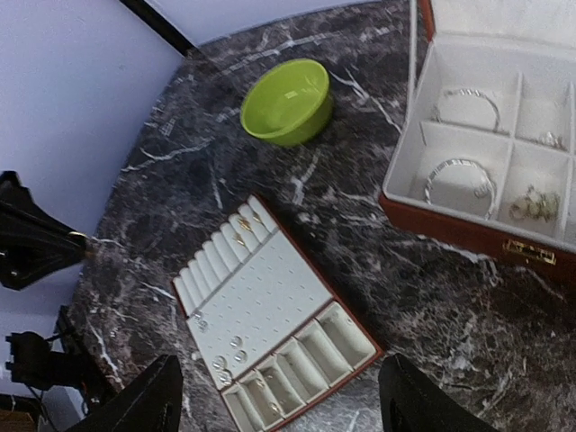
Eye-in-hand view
Q: Would you say the end effector should go up or down, in its camera view, to point directly at the green bowl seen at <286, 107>?
A: That's a move up.
Q: In 3D, how far are the fingertips from the cream-lined tray seen at <279, 339>?
A: About 17 cm.
Q: In this picture, how far from the camera is the green bowl?
A: I'd say 38 cm.
